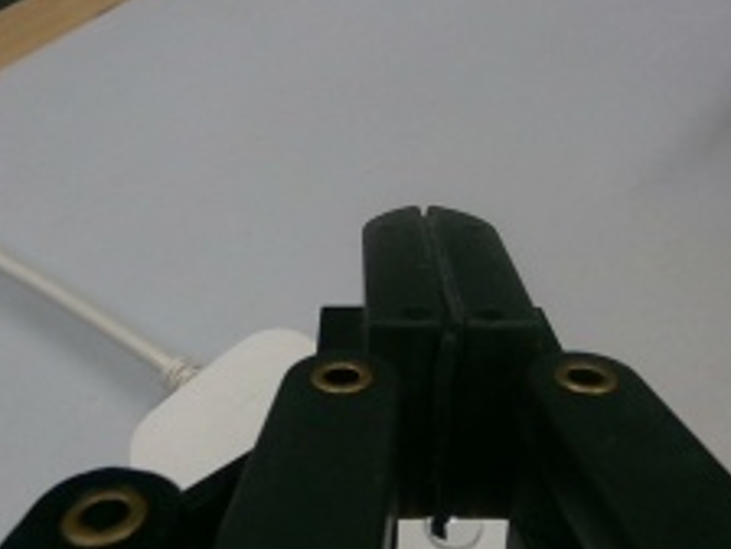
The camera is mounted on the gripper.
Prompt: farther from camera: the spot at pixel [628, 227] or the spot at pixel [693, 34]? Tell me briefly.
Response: The spot at pixel [693, 34] is further away.

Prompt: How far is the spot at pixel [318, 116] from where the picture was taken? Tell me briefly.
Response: The depth is 36.1 centimeters.

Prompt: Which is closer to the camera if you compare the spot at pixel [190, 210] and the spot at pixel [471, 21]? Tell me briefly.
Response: Looks like the spot at pixel [190, 210].

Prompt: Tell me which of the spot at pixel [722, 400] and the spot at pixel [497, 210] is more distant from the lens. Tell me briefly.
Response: That would be the spot at pixel [497, 210].

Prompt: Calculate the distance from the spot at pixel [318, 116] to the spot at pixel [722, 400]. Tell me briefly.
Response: approx 22.6 centimeters

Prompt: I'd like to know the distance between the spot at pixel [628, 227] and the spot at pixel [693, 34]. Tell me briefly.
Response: Straight line: 16.4 centimeters.

